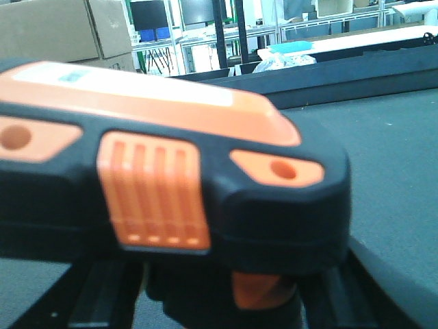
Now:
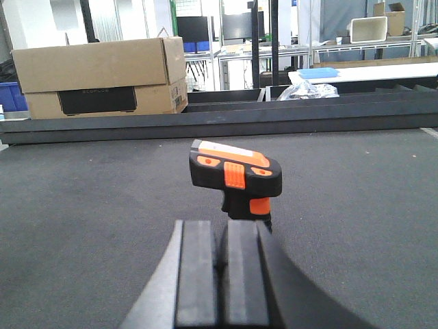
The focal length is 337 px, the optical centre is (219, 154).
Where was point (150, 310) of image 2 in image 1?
out of view
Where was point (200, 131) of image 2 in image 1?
hidden
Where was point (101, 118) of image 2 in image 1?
hidden
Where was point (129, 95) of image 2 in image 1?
hidden
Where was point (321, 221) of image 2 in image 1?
hidden
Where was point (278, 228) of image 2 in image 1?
hidden
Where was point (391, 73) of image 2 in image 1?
[370, 40]
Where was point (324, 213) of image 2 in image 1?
[364, 234]
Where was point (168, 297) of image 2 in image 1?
out of view
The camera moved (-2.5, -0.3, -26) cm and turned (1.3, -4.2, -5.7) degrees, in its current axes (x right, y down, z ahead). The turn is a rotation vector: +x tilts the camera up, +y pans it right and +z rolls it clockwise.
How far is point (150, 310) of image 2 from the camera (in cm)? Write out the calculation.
In image 1: out of view, so can't triangulate
Estimated depth: about 7.6 cm
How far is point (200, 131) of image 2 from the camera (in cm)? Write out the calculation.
In image 1: hidden, so can't triangulate
Estimated depth: about 102.4 cm
